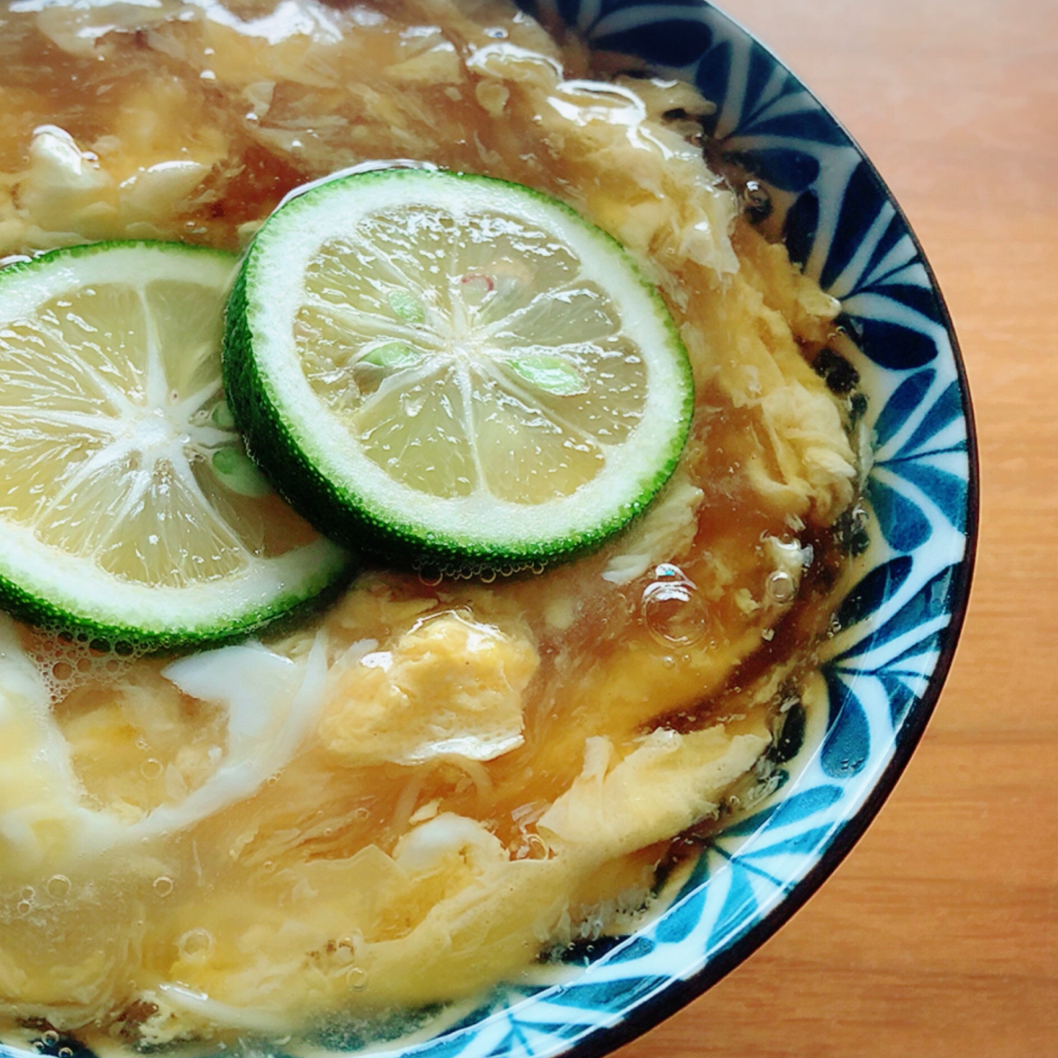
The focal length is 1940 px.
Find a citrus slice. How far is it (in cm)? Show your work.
Position in the image: (453, 370)
Edges: (233, 288), (678, 452)
Size in the image = sqrt((678 - 233)^2 + (452 - 288)^2) = 474 px
Actual size: about 4.3 cm
Distance = focal length * actual size / size in the image = 1940 * 4.3 / 474 = 17.6 cm
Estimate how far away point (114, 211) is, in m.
0.191
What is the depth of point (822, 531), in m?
0.181
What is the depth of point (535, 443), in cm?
17.6
